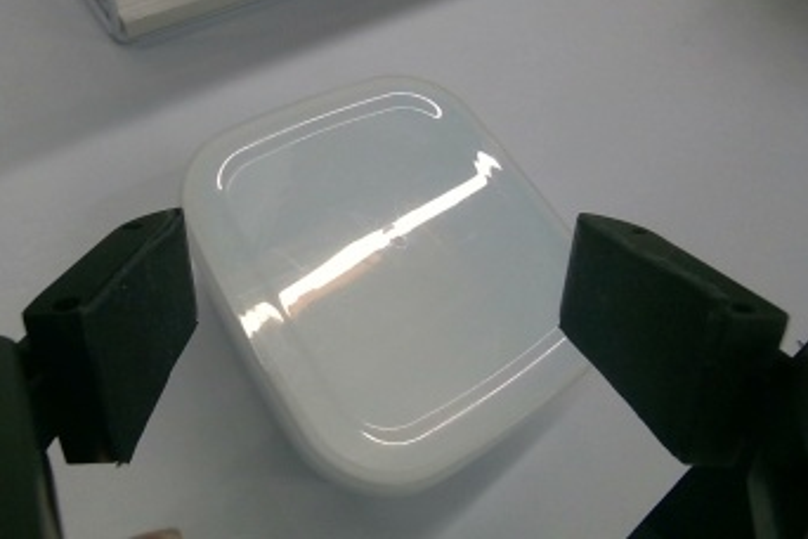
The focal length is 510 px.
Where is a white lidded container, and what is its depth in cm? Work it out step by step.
Pixel: (376, 280)
Opposite edges: (300, 102), (490, 445)
Apparent size = sqrt((490 - 300)**2 + (445 - 102)**2) = 392 px
Actual size ~ 12.2 cm
Depth = focal length * actual size / apparent size = 510 * 12.2 / 392 = 15.9 cm
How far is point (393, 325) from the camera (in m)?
0.146
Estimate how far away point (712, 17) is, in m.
0.355
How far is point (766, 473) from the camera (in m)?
0.068
